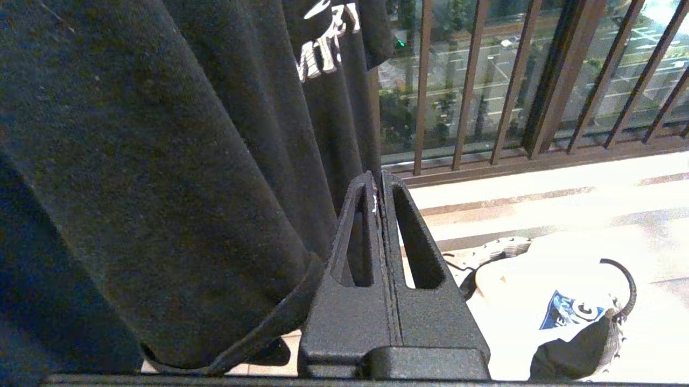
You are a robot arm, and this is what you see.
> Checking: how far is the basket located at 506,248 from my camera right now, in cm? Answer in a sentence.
The camera is separated from the basket located at 506,248 by 91.8 centimeters.
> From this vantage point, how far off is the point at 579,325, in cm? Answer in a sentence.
The point at 579,325 lies at roughly 76.0 centimeters from the camera.
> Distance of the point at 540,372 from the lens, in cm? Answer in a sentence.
The camera is separated from the point at 540,372 by 73.6 centimeters.
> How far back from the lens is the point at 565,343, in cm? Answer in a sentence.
The image puts the point at 565,343 at a depth of 75.5 centimeters.
